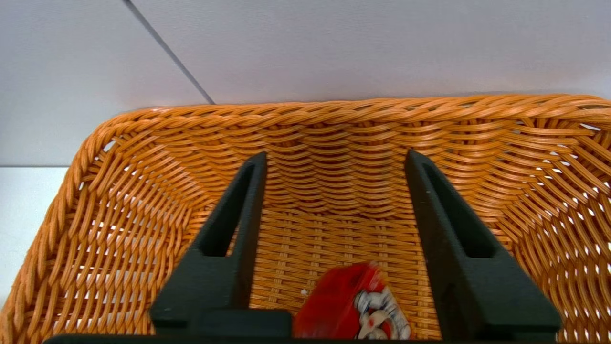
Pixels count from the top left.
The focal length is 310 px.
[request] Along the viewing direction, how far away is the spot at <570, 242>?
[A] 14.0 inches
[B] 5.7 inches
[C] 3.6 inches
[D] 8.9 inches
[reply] B
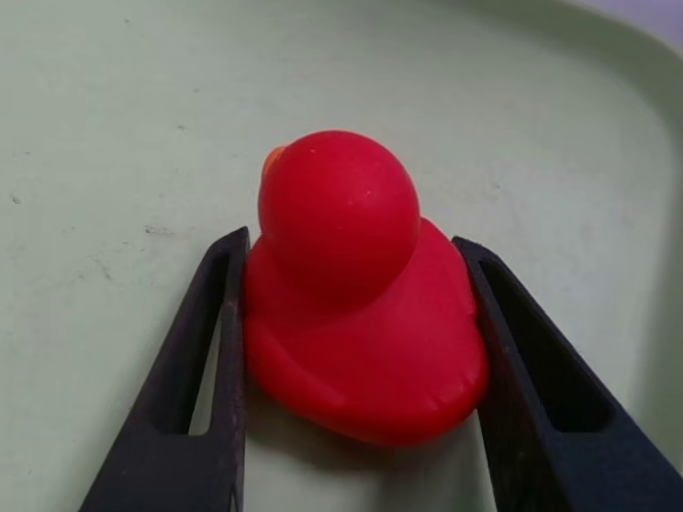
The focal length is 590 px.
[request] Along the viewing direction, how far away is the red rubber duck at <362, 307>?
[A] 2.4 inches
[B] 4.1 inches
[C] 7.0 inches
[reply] B
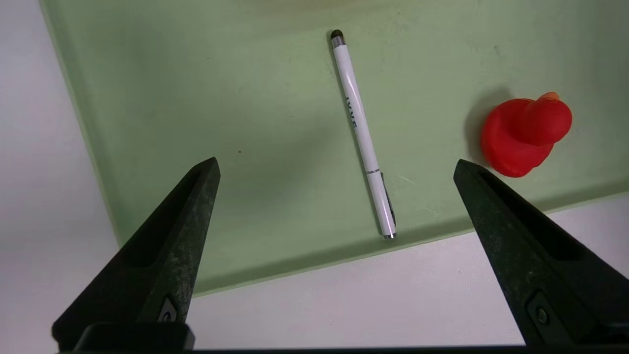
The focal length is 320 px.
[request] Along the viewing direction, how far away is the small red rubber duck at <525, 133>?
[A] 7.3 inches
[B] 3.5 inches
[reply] A
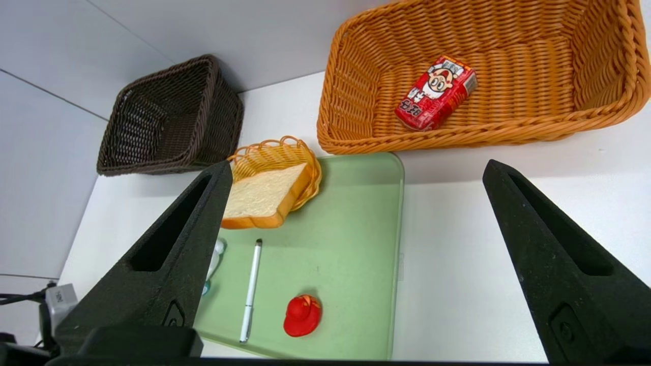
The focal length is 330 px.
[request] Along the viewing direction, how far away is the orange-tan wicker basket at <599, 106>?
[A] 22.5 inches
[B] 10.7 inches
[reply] B
